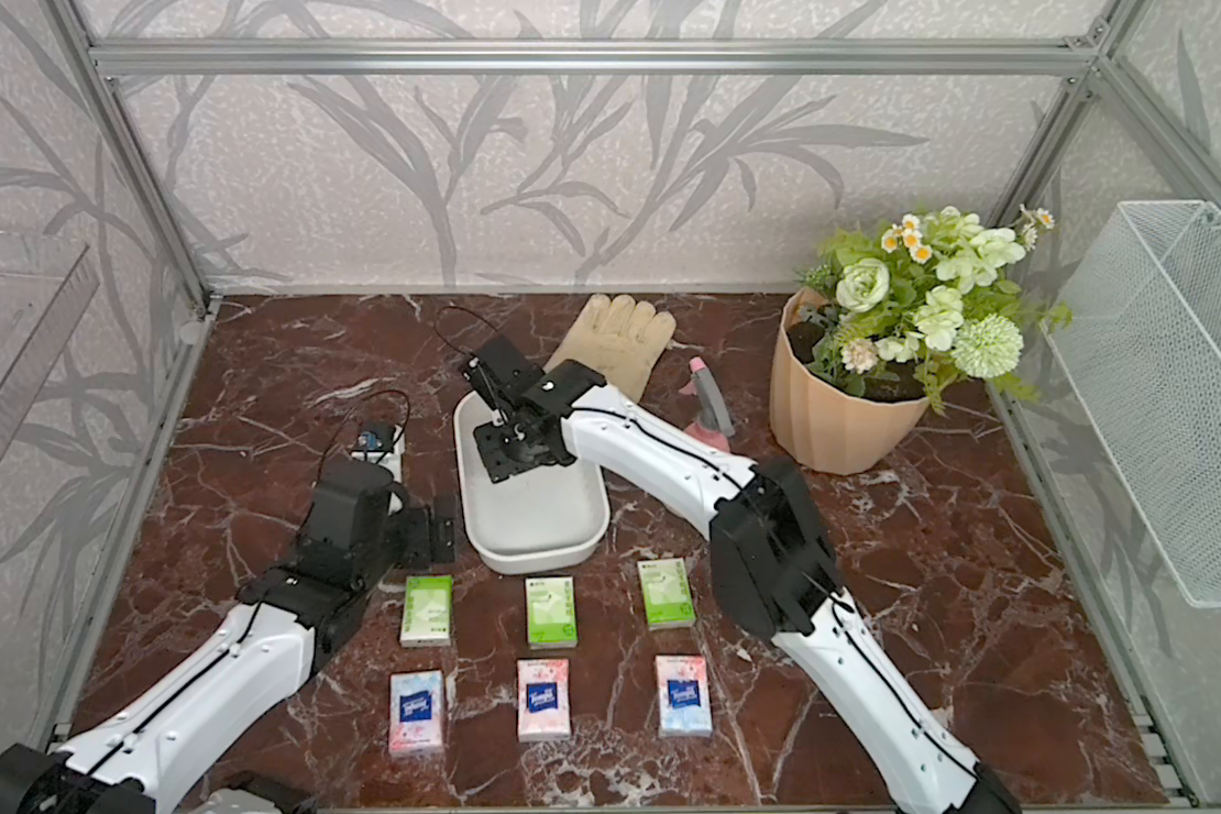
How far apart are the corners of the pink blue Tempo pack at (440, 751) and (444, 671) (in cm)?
7.5
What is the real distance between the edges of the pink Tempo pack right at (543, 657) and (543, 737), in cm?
7.6
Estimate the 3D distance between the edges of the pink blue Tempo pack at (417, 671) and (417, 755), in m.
0.077
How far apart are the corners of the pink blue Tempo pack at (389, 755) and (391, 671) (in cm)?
7.8
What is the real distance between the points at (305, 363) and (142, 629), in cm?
40.0
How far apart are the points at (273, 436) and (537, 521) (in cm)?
36.9
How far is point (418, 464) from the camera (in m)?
1.040
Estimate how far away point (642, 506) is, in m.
1.000
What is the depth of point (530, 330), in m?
1.189
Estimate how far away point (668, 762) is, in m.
0.812
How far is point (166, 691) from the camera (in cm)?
50.2
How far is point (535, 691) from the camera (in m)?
0.829
